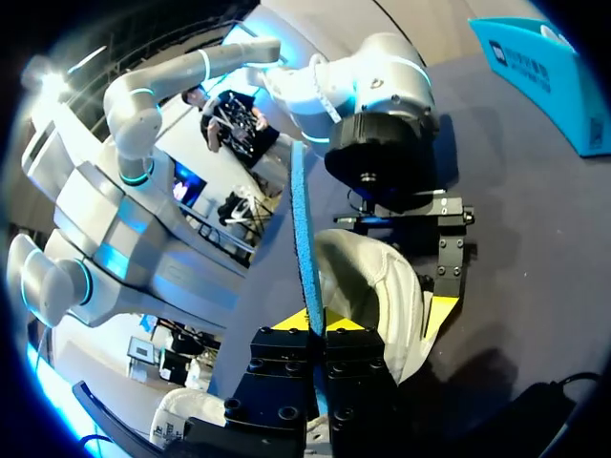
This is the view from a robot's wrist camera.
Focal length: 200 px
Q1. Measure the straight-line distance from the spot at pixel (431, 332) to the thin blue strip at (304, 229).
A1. 11.8 centimetres

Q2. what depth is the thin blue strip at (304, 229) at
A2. 8.8 centimetres

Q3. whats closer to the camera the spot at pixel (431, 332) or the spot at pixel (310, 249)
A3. the spot at pixel (310, 249)

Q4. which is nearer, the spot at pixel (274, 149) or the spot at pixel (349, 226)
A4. the spot at pixel (349, 226)

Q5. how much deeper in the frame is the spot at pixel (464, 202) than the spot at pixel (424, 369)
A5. 5.5 centimetres

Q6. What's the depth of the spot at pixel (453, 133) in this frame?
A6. 23.5 centimetres

